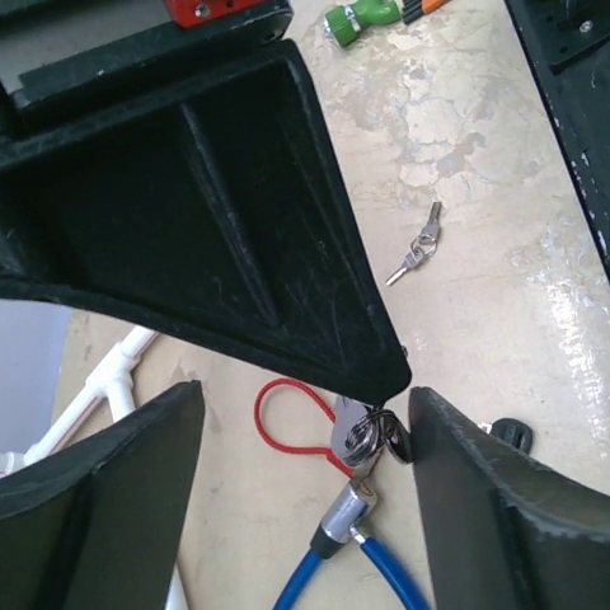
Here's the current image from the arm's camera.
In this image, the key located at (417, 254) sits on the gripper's right.
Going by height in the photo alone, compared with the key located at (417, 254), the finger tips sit lower.
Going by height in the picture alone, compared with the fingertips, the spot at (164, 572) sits lower.
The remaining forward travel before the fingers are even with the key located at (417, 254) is 25.6 centimetres.
